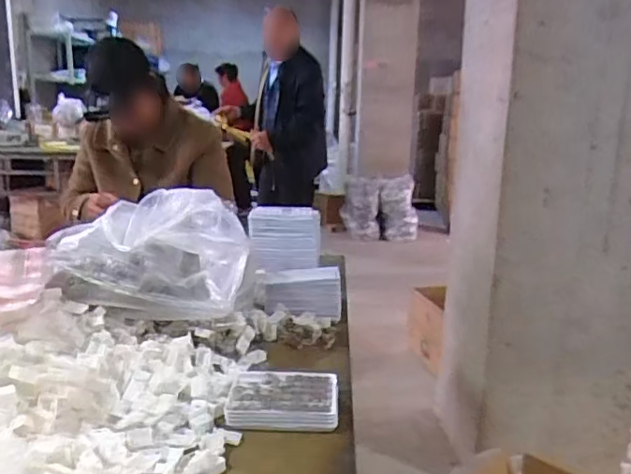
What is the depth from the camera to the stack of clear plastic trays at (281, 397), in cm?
69.8
